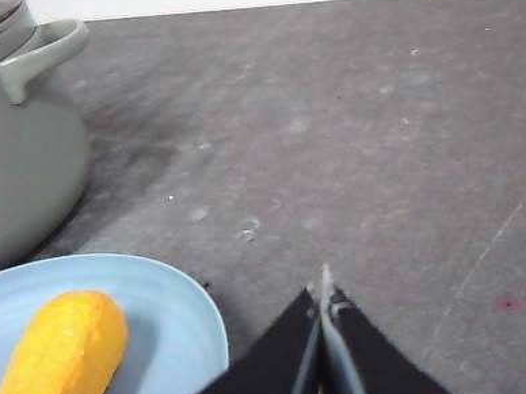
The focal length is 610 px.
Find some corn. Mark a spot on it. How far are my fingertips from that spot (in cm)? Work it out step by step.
Where the fingertips would meet: at (322, 301), depth ≈ 13.4 cm
Corn: at (65, 358), depth ≈ 25.2 cm
Ahead = object depth - fingertip depth = 25.2 - 13.4 = 11.8 cm
Right of the fingertips ≈ -10.5 cm
Down from the fingertips ≈ 4.6 cm
Distance = √(ahead² + right² + down²) = √(11.8² + (-10.5)² + 4.6²) = 16.5 cm
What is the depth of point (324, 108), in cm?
51.0
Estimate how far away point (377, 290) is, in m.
0.32
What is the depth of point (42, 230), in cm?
37.2
